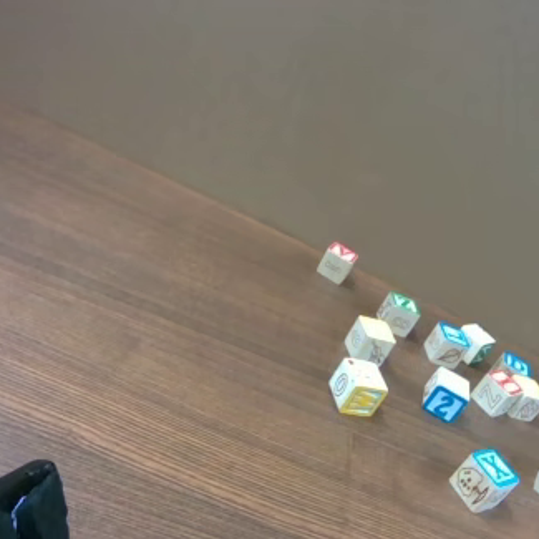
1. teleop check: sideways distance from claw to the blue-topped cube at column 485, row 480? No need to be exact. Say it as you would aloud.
one hundred nine millimetres right
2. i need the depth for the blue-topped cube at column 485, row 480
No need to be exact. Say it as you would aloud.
three hundred seventy-three millimetres
